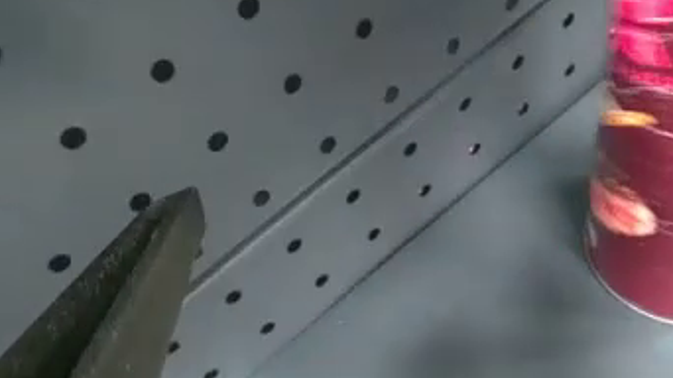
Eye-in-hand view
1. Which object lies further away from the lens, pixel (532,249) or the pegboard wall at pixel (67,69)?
I'd go with pixel (532,249).
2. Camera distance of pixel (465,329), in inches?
8.4 inches from the camera.
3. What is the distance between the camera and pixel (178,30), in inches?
6.0 inches from the camera.
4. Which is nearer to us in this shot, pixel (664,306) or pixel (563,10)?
Pixel (664,306), it seems.
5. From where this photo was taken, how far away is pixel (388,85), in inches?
The depth is 7.8 inches.
